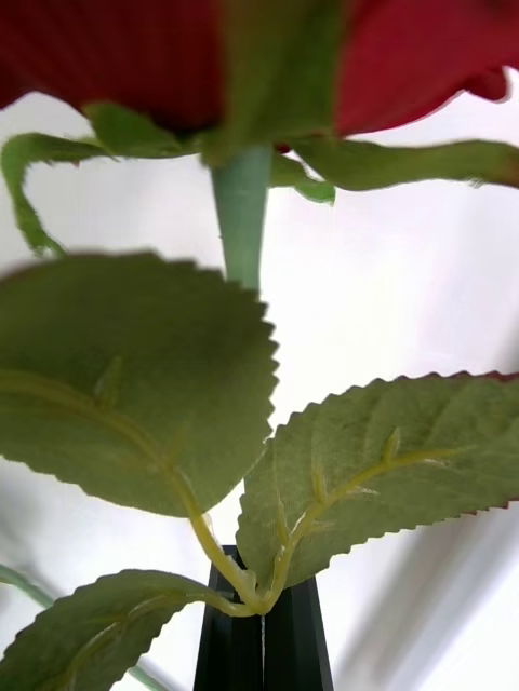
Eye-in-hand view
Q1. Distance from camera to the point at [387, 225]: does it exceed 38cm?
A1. no

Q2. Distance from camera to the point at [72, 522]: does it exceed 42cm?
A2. no

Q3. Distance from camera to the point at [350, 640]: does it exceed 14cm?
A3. yes

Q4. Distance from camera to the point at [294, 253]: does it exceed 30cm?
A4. no

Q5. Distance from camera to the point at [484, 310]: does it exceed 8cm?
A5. yes

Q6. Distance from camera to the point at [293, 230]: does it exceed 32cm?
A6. no

